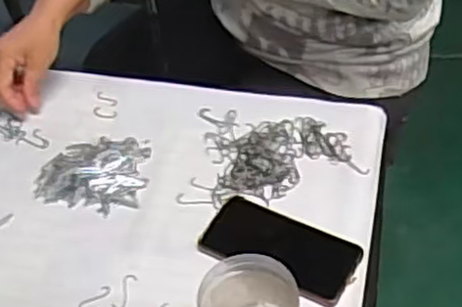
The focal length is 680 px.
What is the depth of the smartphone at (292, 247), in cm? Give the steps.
Edge pixels: (212, 218), (351, 278)
Real span across the line of sight ~ 16.2 cm
Apparent span = sqrt((351 - 212)**2 + (278 - 218)**2) = 151 px
Distance = focal length * real span / apparent span = 680 * 16.2 / 151 = 73.0 cm
